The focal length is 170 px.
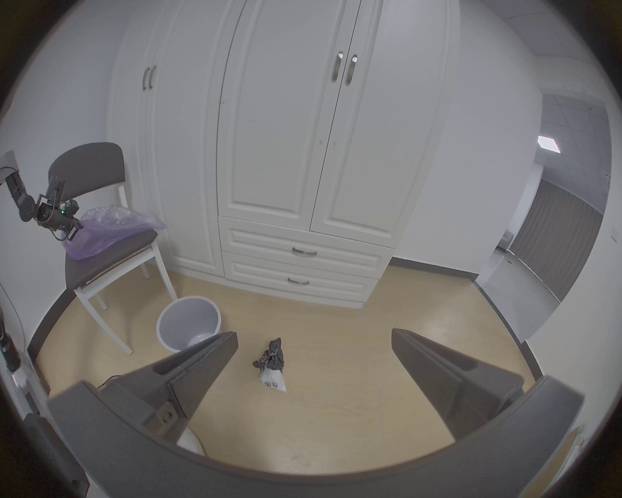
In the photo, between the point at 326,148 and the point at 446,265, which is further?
the point at 446,265

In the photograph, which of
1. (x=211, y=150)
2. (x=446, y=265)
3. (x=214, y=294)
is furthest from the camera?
(x=446, y=265)

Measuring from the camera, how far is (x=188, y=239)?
731 millimetres

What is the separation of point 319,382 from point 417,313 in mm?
825

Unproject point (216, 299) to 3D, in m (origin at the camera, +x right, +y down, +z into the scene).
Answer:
(-0.509, 0.273, 0.817)

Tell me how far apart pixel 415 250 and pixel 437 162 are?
0.753 meters

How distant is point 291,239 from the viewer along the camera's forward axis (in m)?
0.708

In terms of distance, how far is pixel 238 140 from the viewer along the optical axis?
49.8cm

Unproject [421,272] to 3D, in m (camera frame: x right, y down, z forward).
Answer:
(1.083, 0.227, 1.460)

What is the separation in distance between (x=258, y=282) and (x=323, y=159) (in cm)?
66.5

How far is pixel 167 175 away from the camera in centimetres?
55.4

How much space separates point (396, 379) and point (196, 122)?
1.362m

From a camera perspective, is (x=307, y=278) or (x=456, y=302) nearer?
(x=307, y=278)

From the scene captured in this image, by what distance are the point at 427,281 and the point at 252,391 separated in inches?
61.59

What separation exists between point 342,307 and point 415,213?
3.004 ft

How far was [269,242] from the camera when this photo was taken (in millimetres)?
721

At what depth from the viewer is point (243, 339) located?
67.6cm

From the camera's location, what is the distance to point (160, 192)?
0.596m

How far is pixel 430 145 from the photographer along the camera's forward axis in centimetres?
46.7

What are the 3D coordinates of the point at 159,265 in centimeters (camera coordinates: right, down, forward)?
(-62.0, 6.5, 54.0)

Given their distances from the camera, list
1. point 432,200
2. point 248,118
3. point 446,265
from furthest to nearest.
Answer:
point 446,265 > point 432,200 > point 248,118

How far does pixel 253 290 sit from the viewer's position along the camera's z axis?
0.909 meters

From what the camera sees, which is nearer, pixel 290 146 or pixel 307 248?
pixel 290 146
